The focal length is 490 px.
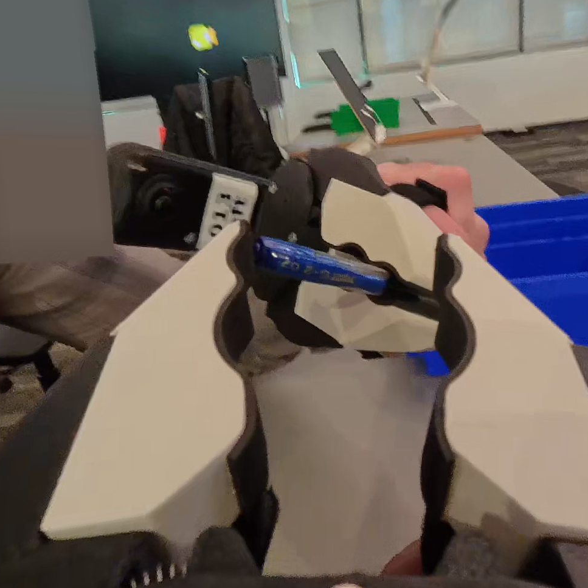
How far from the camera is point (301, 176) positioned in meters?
0.236

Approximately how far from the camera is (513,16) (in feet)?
14.429

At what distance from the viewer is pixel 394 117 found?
6.430ft

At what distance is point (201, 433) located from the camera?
76mm

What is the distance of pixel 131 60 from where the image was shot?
3.668 metres

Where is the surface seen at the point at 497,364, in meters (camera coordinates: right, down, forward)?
(0.036, 0.012, 0.083)

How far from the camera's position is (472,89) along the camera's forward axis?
4.633 meters

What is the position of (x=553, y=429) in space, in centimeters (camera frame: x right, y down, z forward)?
(4.0, 2.1, 7.1)

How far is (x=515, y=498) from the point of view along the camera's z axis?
0.206 feet

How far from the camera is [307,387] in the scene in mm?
493

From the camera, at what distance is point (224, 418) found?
7.8cm
